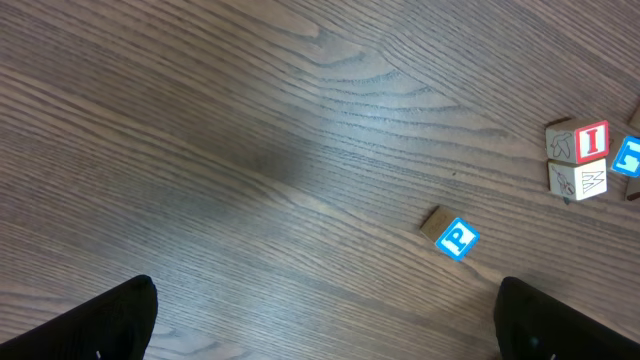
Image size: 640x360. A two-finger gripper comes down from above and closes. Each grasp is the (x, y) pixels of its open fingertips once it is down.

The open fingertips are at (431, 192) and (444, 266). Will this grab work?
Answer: Yes

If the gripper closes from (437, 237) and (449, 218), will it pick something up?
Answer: No

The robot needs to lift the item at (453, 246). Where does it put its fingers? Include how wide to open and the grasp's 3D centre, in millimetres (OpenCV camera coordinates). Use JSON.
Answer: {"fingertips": [[425, 252], [460, 202]], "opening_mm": 55, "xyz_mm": [110, 43, 292]}

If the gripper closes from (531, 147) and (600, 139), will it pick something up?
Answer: Yes

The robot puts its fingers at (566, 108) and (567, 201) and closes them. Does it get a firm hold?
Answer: Yes

